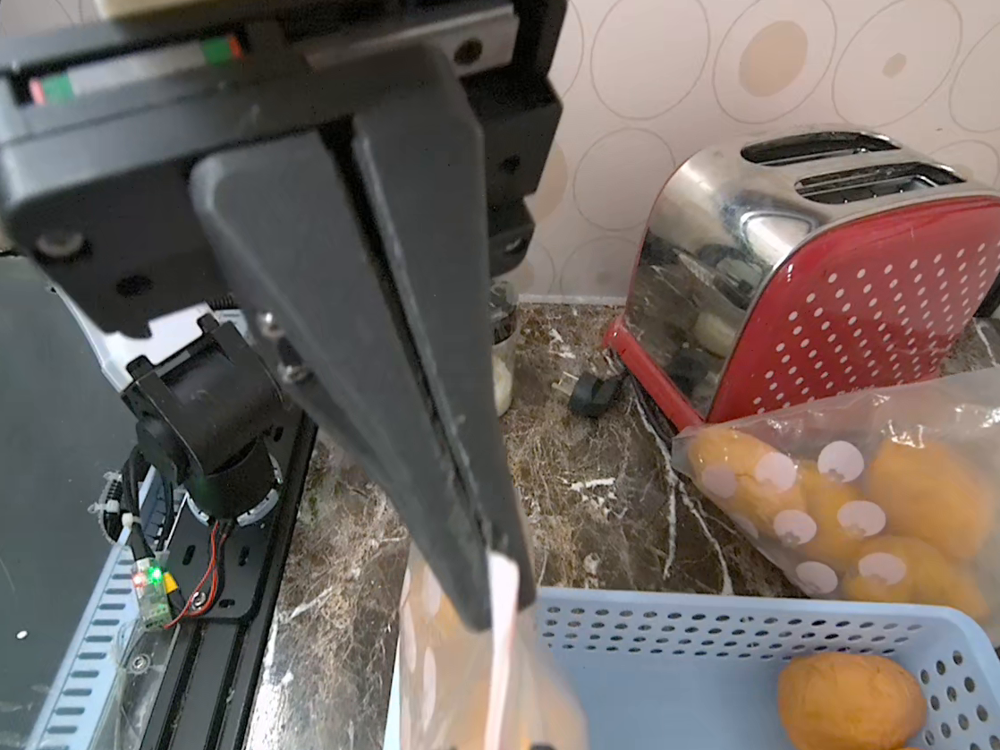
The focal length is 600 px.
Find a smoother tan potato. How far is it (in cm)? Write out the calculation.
Location: (852, 707)
Edge pixels: (779, 709), (925, 709)
Size in the image = 925 - 779 = 146 px
Real size ≈ 8.3 cm
Depth = focal length × real size / size in the image = 600 × 8.3 / 146 = 34.1 cm
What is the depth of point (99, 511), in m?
0.468
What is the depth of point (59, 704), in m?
0.383
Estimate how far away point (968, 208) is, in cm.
42.2
